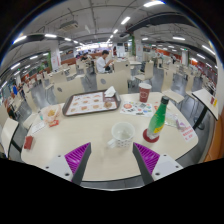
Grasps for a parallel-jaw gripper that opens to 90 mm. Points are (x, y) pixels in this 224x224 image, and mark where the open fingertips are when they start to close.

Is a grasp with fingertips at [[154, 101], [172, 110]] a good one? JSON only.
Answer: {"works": true}

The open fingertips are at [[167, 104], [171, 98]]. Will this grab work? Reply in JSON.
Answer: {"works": false, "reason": "finger_hits_object"}

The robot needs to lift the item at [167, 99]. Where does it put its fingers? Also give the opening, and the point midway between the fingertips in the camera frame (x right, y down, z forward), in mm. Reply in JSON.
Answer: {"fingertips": [[157, 104], [168, 109]], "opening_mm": 47, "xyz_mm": [171, -17, 262]}

